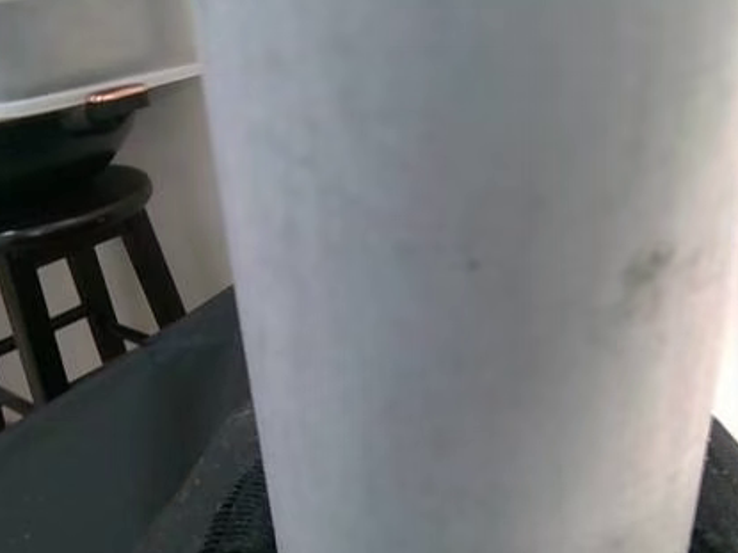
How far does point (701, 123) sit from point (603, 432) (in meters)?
0.024

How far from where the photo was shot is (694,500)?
0.190ft

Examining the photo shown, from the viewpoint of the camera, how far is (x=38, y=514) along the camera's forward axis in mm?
267

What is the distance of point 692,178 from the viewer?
0.178 feet

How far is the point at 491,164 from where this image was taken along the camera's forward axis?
0.052 meters

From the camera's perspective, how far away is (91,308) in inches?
34.77

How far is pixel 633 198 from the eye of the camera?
0.053 meters

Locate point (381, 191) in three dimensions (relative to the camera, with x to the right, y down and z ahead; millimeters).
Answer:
(1, -6, 54)

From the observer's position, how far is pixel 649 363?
56 millimetres

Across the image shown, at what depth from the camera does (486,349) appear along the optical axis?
0.056m

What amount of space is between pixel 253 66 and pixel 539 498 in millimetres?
39

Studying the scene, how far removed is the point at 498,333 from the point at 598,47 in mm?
22

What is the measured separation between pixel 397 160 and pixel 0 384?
99.4 cm

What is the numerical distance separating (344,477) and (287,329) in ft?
0.042

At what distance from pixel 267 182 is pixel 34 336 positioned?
773mm

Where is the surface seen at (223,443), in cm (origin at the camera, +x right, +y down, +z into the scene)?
(-1.5, 1.7, 7.3)

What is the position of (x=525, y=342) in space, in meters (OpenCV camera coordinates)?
(0.012, 0.005, 0.055)

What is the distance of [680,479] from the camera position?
55mm
